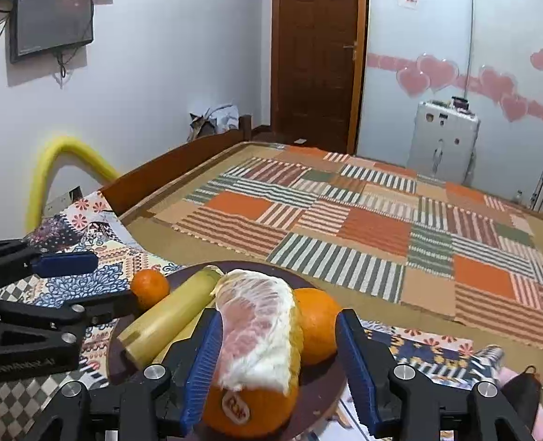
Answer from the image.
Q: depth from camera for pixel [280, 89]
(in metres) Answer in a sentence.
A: Pixel [280, 89] is at a depth of 2.59 m.
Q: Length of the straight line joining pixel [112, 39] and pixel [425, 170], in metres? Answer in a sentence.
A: From pixel [112, 39] to pixel [425, 170] it is 1.82 m.
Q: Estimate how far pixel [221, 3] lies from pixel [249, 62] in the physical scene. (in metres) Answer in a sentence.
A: The segment joining pixel [249, 62] and pixel [221, 3] has a length of 0.68 m.
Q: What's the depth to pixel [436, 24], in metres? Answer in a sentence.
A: Pixel [436, 24] appears at a camera distance of 1.31 m.
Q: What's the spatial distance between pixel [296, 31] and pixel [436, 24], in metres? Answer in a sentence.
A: A string stretched from pixel [296, 31] to pixel [436, 24] would measure 1.31 m.
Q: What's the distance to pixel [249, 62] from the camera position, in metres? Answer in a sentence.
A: Pixel [249, 62] sits 2.33 m from the camera.
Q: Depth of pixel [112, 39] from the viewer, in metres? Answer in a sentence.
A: In this image, the depth of pixel [112, 39] is roughly 1.08 m.
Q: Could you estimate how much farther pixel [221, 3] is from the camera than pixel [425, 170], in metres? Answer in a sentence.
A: Depth-wise, pixel [221, 3] exceeds pixel [425, 170] by 0.23 m.
